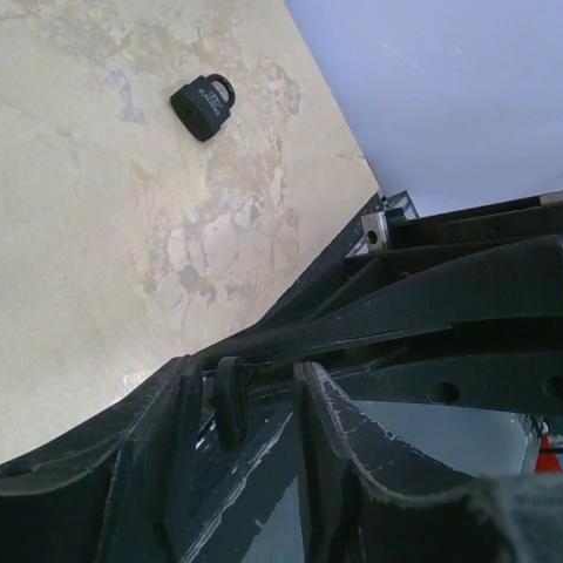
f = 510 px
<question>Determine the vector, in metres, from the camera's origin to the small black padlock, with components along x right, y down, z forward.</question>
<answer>(-0.073, -0.184, 0.518)</answer>
